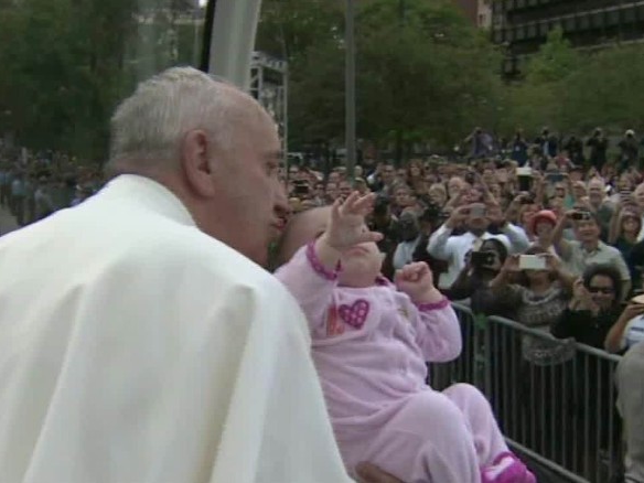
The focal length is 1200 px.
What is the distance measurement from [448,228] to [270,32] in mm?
25309

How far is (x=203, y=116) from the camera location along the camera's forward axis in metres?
1.72

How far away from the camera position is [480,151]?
27100mm

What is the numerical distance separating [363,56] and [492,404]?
2362 centimetres

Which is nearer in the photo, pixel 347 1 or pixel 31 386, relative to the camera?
pixel 31 386

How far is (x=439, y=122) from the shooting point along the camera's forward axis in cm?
3107

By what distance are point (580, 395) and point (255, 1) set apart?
3082 mm

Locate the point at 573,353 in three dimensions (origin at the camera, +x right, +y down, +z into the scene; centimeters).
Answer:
(138, 61, 664)

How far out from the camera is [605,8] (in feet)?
257

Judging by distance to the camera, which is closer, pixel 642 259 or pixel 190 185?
pixel 190 185

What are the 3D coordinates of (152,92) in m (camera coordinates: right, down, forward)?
(-0.25, -0.22, 1.77)

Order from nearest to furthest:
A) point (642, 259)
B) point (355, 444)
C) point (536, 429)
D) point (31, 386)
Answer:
point (31, 386) < point (355, 444) < point (536, 429) < point (642, 259)

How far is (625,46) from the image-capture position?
4116 cm

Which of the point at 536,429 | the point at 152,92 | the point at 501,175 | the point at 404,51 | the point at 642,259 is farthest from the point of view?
the point at 404,51

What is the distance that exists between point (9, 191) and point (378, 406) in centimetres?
247

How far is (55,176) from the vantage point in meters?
5.27

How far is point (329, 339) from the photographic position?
3.20m

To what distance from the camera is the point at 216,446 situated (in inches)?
56.7

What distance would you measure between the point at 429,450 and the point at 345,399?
0.26m

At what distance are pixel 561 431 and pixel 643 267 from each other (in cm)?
229

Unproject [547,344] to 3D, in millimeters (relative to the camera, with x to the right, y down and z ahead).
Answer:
(1277, 584, 6853)

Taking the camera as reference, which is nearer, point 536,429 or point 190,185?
point 190,185

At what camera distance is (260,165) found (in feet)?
5.79
